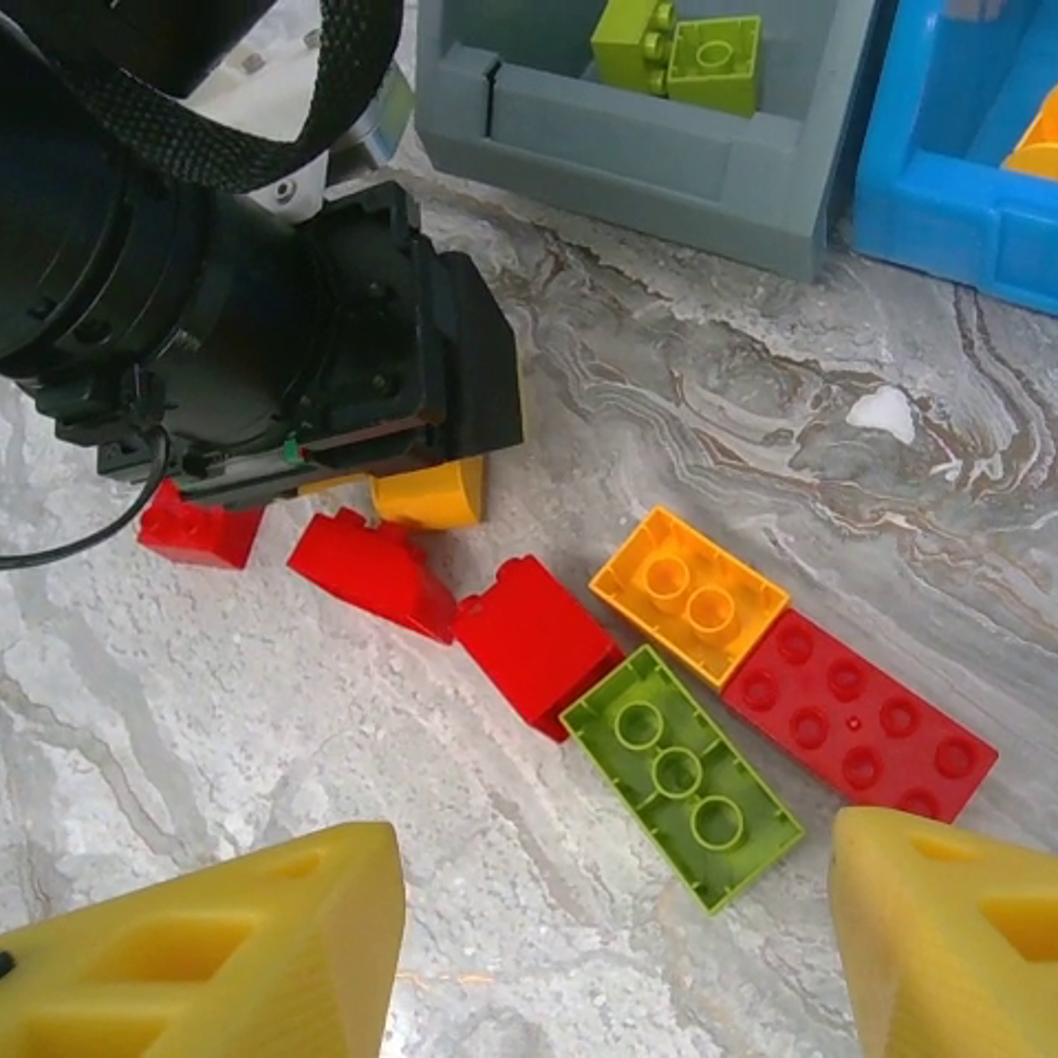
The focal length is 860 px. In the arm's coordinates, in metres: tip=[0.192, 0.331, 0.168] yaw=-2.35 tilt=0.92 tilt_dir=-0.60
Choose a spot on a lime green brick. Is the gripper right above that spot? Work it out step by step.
Lime green brick: pixel (717, 821)
Where the gripper would land: (752, 910)
Error right in the picture ≈ -0.005 m
Error up in the picture ≈ 0.021 m
Picture right, in the arm's axes = (cos(yaw), sin(yaw)) = (cos(-2.35), sin(-2.35)) = (-0.703, -0.711)
Picture up, in the arm's axes = (-sin(yaw), cos(yaw)) = (0.711, -0.703)
Move = error right × picture right + error up × picture up = -0.005 × (-0.703, -0.711) + 0.021 × (0.711, -0.703) = (0.018, -0.011) m
Target = tip + move = (0.192, 0.331) + (0.018, -0.011) = (0.210, 0.320) m
Length of the move = √(0.018² + (-0.011)²) = 0.021 m
Lined up (within 0.02 m)? 0.021 ≥ 0.02, so no
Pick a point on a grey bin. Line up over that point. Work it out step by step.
Grey bin: pixel (516, 115)
Where the gripper would land: (752, 910)
Error right in the picture ≈ -0.049 m
Error up in the picture ≈ 0.242 m
Picture right, in the arm's axes = (cos(yaw), sin(yaw)) = (cos(-2.35), sin(-2.35)) = (-0.703, -0.711)
Picture up, in the arm's axes = (-sin(yaw), cos(yaw)) = (0.711, -0.703)
Move = error right × picture right + error up × picture up = -0.049 × (-0.703, -0.711) + 0.242 × (0.711, -0.703) = (0.207, -0.135) m
Target = tip + move = (0.192, 0.331) + (0.207, -0.135) = (0.399, 0.196) m
Length of the move = √(0.207² + (-0.135)²) = 0.247 m
Lined up to begin with (within 0.02 m)? 0.247 ≥ 0.02, so no
